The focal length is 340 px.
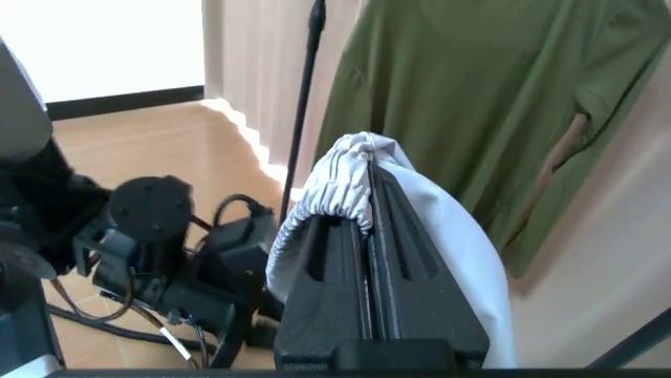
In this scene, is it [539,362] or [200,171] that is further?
[200,171]

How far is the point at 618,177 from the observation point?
21.68 inches

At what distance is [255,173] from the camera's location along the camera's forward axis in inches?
51.11

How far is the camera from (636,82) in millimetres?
443

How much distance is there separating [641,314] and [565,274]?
0.13m

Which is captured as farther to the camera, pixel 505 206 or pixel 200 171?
pixel 200 171

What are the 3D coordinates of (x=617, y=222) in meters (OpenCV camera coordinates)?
(0.487, 0.058, 0.578)

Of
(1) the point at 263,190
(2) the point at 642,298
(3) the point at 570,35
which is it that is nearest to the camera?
(3) the point at 570,35

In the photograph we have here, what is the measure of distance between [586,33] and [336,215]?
496 millimetres

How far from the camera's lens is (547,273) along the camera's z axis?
704mm

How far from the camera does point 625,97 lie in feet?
1.49

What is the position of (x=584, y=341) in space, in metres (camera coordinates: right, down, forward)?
(0.530, 0.324, 0.710)

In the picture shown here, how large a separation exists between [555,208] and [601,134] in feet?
0.48

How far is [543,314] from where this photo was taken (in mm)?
747

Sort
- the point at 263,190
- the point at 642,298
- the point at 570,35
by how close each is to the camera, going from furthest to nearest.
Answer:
1. the point at 263,190
2. the point at 642,298
3. the point at 570,35

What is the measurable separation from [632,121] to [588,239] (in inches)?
9.00

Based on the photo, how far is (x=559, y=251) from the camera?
2.189ft

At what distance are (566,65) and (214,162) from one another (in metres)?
1.18

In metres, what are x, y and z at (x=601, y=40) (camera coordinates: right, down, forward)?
(0.341, -0.188, 0.428)

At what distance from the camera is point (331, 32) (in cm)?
79.6

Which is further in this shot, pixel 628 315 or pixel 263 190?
pixel 263 190

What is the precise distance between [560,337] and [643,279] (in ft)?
0.77

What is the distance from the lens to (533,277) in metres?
0.73
